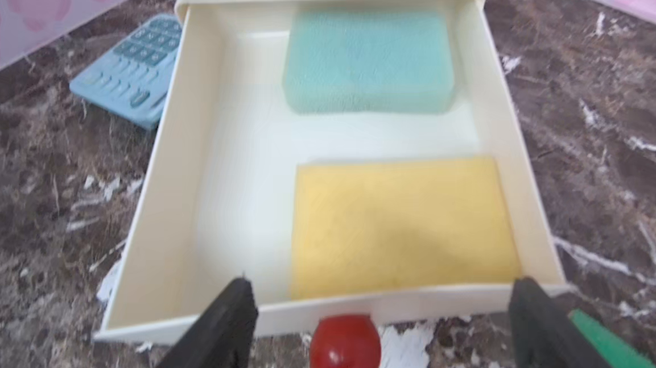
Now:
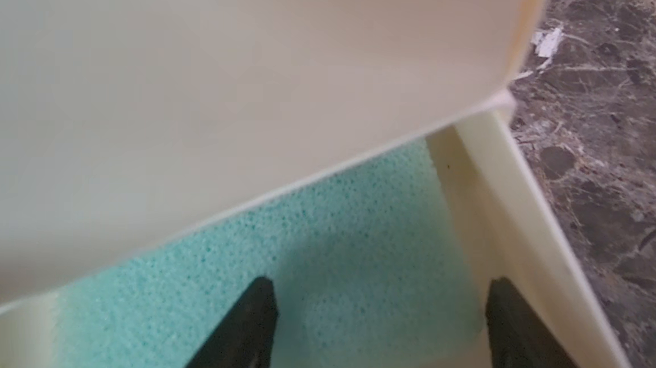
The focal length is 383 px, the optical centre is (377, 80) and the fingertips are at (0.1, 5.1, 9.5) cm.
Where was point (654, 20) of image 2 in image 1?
[568, 67]
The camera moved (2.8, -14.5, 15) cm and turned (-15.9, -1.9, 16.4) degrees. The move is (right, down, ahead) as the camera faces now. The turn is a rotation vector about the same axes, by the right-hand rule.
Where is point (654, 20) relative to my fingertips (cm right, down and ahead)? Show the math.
Match in image 1: (568, 67)
Lens distortion: small
With the camera's turn undone = (568, 67) rotated by (15.9, 1.9, -16.4) degrees = (570, -105)
Disparity in y = -105 - 20 = -125 px
Pixels from centre = -105 - 80 = -185 px
Depth = (focal length * move down - pixels from centre * move ahead) / disparity = (383 * (-14.5) - (-185) * 15) / (-125) = (-5553.5 - (-2775)) / (-125) = -2778.5 / (-125) = 22.2 cm
Right of the camera ≈ 16.0 cm
Down from the camera ≈ -3.3 cm
Offset = (right, down, depth) - fingertips = (16.0, -3.3, 22.2) - (0.1, 5.1, 9.5) = (15.9, -8.4, 12.7) cm
Would the fingertips close on that exact spot? no
